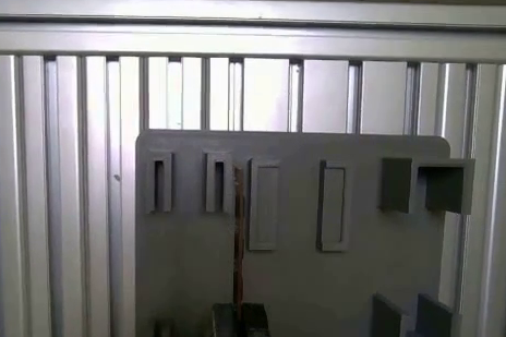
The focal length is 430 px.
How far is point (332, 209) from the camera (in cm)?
27.4
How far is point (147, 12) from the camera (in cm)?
27.1
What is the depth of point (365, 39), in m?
0.28
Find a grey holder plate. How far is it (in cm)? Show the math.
Pixel: (338, 240)
Edge pixels: (136, 229), (441, 252)
Size in the image = sqrt((441 - 136)^2 + (252 - 229)^2) = 306 px
Physical size ≈ 20.5 cm
Distance from the camera = focal length * physical size / size in the image = 430 * 20.5 / 306 = 28.8 cm
